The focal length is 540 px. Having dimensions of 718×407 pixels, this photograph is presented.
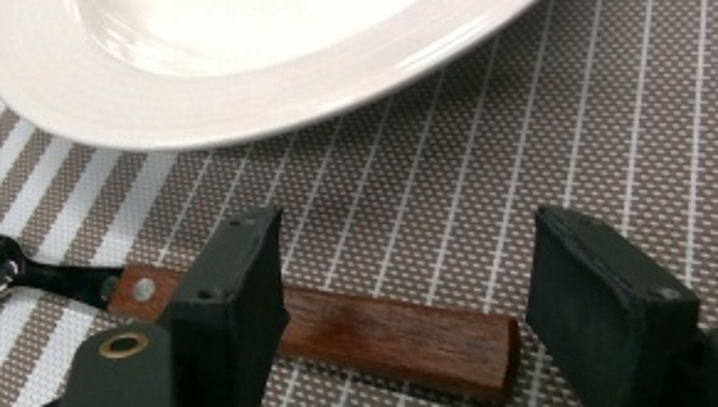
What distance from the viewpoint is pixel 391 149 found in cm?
14.6

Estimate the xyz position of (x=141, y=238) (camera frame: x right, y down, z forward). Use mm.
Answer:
(-63, 10, 155)

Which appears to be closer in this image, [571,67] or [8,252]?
[571,67]

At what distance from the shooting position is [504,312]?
116 millimetres

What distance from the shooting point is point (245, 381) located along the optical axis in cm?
7.4

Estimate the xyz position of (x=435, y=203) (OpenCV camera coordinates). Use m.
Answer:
(0.019, 0.000, 0.135)

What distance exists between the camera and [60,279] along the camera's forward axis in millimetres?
154

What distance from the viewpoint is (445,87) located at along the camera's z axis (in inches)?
5.98

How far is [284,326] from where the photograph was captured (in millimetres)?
107

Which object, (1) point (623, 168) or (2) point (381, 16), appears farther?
(2) point (381, 16)

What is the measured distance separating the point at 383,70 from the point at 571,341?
0.212 ft

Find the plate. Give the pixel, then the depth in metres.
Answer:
[250, 3], 0.185 metres

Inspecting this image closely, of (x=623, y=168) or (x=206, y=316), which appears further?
(x=623, y=168)

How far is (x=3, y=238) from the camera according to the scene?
0.548 ft

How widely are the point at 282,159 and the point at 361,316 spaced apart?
0.060 m

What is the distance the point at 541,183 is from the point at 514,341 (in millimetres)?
42

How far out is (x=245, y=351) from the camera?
0.074m

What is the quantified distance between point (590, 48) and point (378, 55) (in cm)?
6.5
